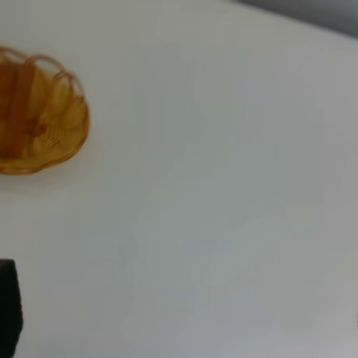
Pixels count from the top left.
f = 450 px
camera depth of the basket at (65, 118)	39.4 cm
camera depth of the spot at (104, 173)	42.1 cm
camera depth of the spot at (259, 240)	43.0 cm
camera depth of the spot at (176, 328)	40.0 cm
